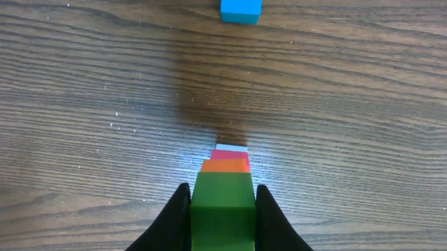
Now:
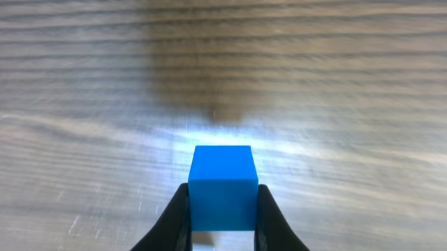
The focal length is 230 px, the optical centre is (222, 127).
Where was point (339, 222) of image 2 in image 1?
[370, 113]
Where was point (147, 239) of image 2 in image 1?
on the gripper
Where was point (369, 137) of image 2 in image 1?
[391, 14]
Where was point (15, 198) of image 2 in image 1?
[65, 91]
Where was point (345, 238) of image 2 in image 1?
[378, 133]
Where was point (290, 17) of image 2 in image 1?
out of view
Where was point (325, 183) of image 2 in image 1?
[353, 66]
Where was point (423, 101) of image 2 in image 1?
out of view
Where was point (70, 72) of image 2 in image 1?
out of view
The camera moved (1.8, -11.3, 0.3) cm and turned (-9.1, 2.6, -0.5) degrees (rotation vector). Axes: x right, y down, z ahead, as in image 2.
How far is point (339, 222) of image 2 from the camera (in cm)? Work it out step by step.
Same point in image 1: (370, 113)
Lens distortion: small
With the camera's turn undone = (370, 113) rotated by (9.1, -2.6, 0.5) degrees = (359, 78)
Disparity in y = 78 - 222 = -144 px
Pixels from centre = 78 - 127 = -49 px
Depth = (focal length · move down - pixels from centre · move ahead) / disparity = (230 · (-11.3) - (-49) · 0.3) / (-144) = (-2599 - (-14.7)) / (-144) = -2584.3 / (-144) = 17.9 cm
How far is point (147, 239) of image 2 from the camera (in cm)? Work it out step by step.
Same point in image 1: it moves with the camera, so can't triangulate
Estimated depth ≈ 6.1 cm
